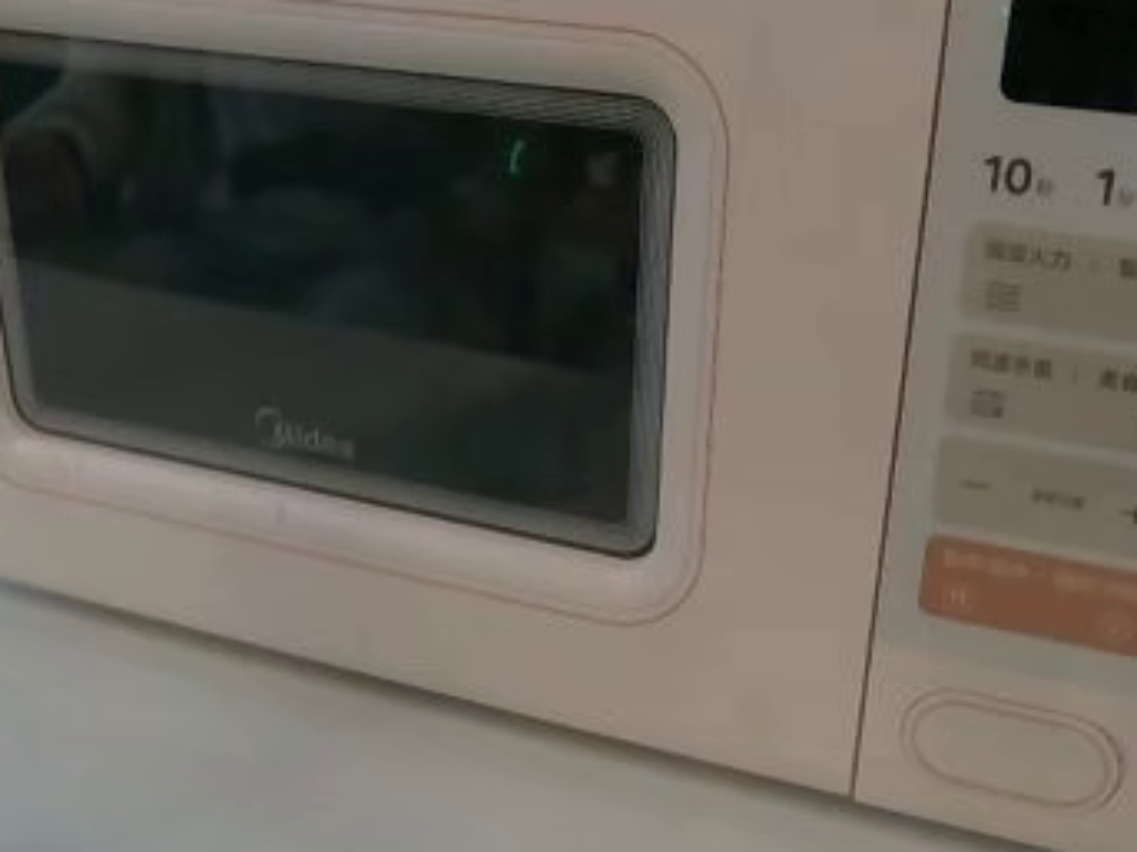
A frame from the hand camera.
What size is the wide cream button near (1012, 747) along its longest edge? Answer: 5.6 centimetres, roughly.
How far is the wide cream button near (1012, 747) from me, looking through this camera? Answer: The depth is 34.2 centimetres.
